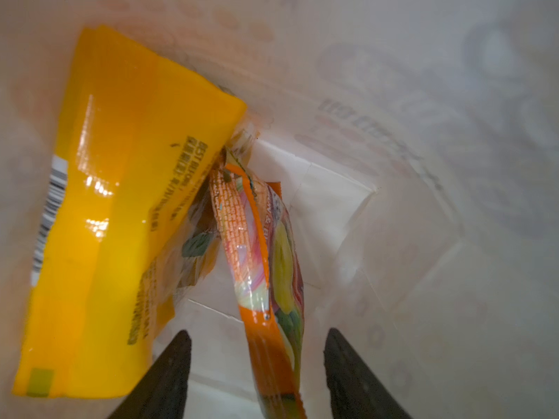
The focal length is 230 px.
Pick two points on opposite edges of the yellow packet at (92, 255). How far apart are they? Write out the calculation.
Physical size: about 12.7 cm
Edges: (39, 397), (167, 59)
Size in the image = sqrt((167 - 39)^2 + (397 - 59)^2) = 361 px
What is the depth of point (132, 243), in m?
0.091
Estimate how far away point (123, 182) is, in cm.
8.8
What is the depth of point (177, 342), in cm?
8.3
